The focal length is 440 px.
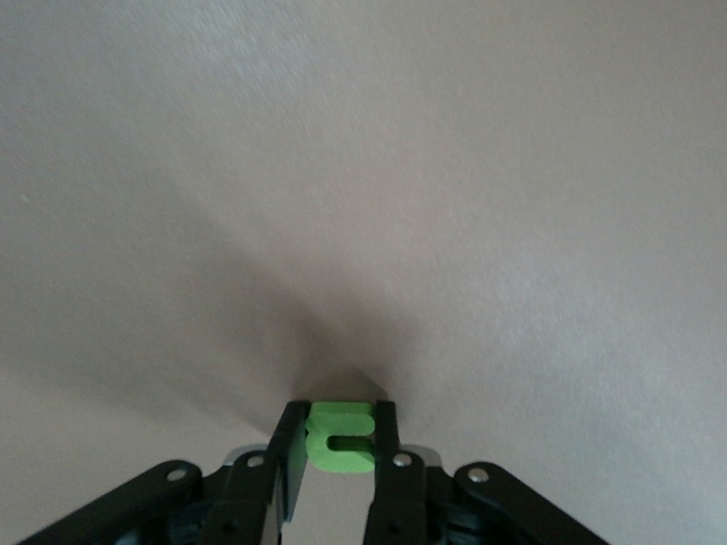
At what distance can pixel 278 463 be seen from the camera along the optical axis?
4.66 inches

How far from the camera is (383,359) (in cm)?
15.4

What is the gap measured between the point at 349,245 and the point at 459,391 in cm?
6.5

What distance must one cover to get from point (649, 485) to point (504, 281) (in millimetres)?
102

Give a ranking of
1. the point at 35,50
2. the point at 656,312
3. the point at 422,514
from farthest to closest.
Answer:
the point at 656,312 > the point at 35,50 > the point at 422,514

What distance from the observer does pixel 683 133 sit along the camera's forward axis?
0.141 metres

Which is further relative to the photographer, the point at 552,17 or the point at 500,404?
the point at 500,404

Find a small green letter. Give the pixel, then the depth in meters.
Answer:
(341,436), 0.157 meters

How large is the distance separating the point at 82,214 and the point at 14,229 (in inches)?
0.89

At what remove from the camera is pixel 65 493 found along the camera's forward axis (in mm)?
160

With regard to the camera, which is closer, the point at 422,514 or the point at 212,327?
the point at 422,514

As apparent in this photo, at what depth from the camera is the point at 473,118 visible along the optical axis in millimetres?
138

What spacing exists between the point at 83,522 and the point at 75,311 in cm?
7.7

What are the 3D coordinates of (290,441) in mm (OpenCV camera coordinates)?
(-23, 49, 132)

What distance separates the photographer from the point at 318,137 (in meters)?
0.138

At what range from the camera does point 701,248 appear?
0.489ft

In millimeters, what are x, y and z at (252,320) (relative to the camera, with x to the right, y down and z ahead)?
(-39, 15, 149)

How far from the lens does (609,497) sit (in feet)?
0.555
